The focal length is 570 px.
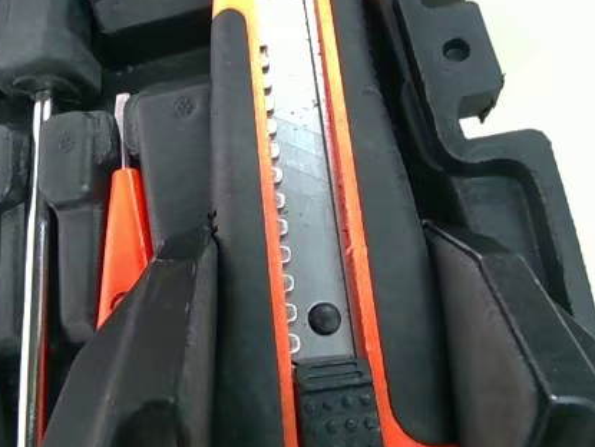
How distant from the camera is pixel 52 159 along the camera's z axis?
0.365 ft

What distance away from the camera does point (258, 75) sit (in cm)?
9.7

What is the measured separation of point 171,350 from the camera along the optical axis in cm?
6.3

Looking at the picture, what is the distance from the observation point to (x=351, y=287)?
8.6 centimetres

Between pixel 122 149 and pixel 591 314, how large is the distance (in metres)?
0.090

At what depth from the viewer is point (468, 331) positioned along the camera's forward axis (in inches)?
2.95

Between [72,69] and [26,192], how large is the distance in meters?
0.028

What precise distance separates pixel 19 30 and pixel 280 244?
0.258 ft

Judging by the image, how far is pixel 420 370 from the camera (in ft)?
0.263

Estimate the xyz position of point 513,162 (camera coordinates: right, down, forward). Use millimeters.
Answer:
(37, -10, 97)

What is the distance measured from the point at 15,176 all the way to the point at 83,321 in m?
0.034

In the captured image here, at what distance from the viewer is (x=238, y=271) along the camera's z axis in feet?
0.277

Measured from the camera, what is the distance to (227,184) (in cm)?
9.0

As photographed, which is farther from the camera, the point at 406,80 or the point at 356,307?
the point at 406,80

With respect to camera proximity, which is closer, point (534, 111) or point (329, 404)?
point (329, 404)

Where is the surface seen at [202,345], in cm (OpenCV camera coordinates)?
(-1.2, 1.6, 7.2)

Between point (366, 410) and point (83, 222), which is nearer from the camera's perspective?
point (366, 410)

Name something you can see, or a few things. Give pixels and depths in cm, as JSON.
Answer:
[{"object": "slim orange screwdriver", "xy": [122, 241], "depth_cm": 10.6}, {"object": "black-orange utility knife", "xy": [297, 198], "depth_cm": 9.4}]
